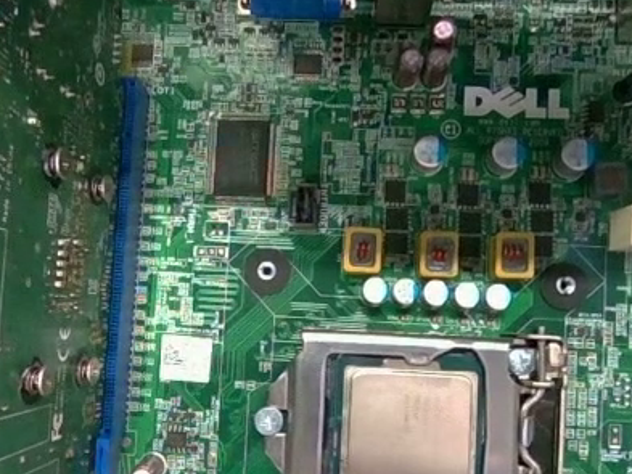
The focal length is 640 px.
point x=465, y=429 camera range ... 0.152 m
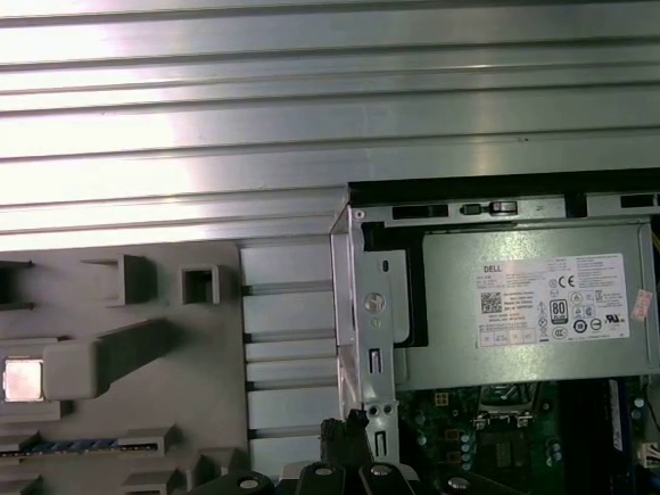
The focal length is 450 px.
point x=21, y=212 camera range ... 0.373 m
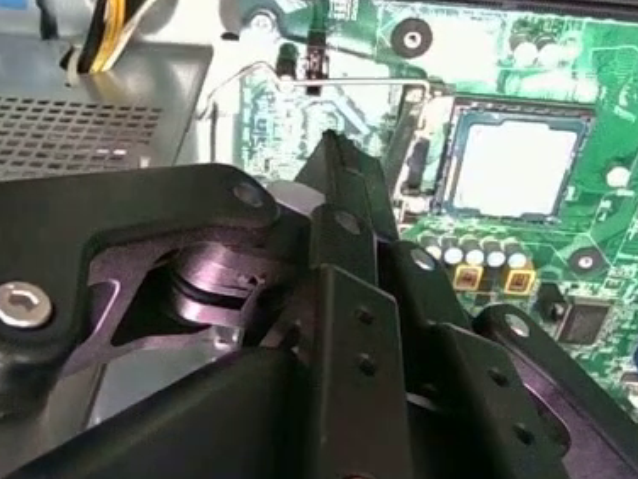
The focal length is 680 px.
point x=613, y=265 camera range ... 0.244 m
